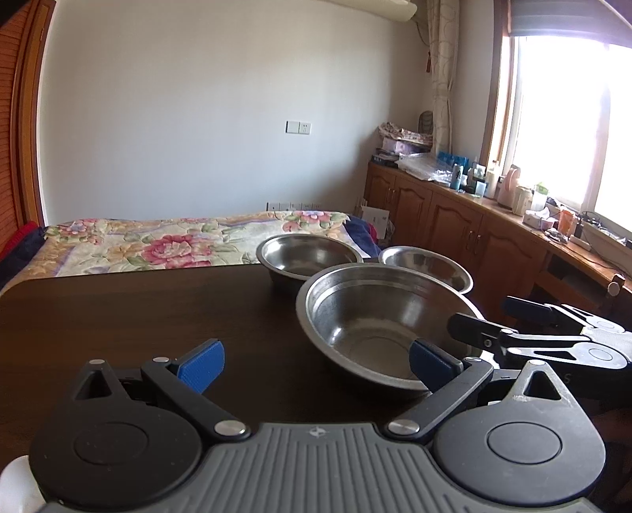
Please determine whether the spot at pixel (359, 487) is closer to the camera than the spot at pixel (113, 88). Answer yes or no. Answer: Yes
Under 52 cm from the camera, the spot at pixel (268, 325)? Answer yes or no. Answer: Yes
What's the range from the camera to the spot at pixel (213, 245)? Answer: Approx. 104.0 cm
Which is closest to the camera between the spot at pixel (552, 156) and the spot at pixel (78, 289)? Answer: The spot at pixel (78, 289)
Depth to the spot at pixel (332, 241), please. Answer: Approx. 40.1 cm
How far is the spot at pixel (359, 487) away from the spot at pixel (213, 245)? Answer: Approx. 108.5 cm
